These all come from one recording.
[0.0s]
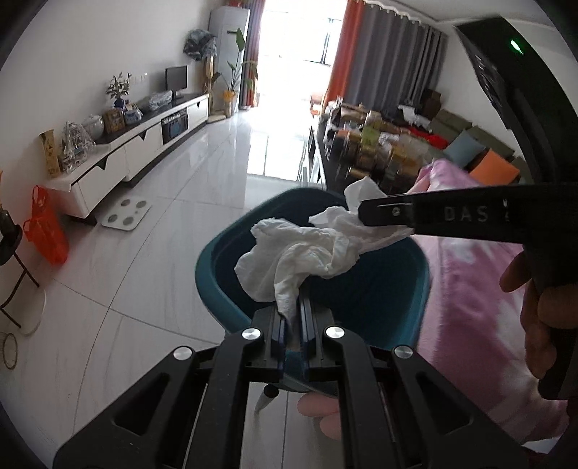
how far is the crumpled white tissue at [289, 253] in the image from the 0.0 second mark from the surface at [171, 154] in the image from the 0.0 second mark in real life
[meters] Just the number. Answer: 2.13
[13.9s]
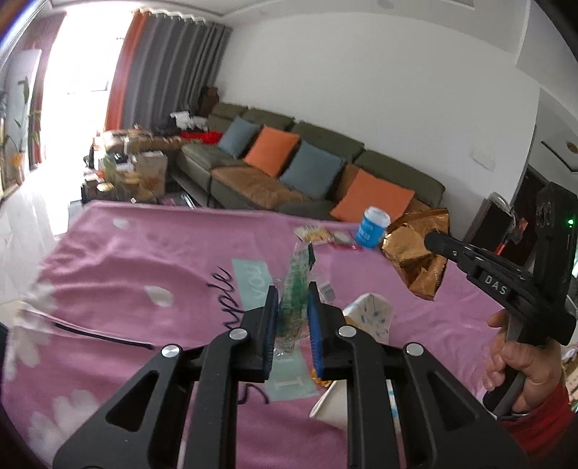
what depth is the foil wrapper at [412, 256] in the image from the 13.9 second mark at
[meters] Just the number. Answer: 0.20
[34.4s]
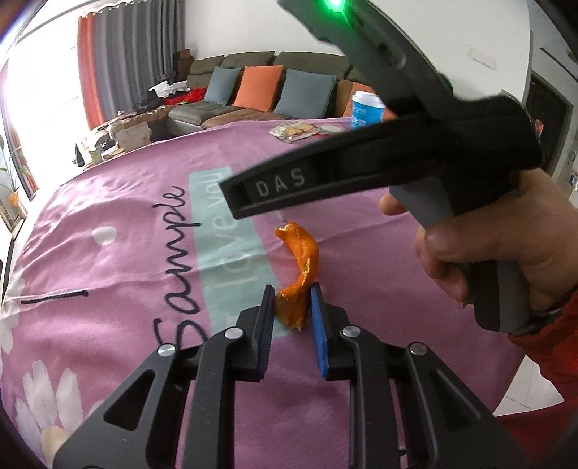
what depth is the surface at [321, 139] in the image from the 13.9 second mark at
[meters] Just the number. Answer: 1.81
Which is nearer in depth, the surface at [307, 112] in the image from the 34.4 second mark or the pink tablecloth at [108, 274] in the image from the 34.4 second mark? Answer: pink tablecloth at [108, 274] in the image from the 34.4 second mark
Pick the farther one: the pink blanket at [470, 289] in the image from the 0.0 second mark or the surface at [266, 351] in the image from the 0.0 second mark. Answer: pink blanket at [470, 289] in the image from the 0.0 second mark
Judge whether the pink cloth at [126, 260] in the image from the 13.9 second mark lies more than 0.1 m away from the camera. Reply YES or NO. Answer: YES.
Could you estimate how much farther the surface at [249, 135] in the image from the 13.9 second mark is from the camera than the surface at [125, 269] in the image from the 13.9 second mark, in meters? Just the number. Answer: 1.83
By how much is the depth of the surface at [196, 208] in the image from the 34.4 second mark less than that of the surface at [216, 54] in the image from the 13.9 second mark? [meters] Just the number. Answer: 2.56
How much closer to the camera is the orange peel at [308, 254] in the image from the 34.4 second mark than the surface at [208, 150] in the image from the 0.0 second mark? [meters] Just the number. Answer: 1.76
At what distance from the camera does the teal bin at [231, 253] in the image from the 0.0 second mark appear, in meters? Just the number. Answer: 0.20
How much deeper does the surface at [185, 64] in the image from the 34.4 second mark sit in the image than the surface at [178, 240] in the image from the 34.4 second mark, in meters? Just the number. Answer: 2.19
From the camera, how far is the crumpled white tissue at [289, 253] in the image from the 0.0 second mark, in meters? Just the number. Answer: 0.12
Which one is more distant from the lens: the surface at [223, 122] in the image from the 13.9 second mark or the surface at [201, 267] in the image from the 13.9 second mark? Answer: surface at [223, 122] in the image from the 13.9 second mark
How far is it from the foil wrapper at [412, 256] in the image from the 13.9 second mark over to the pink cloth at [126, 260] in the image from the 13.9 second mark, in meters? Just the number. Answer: 0.32
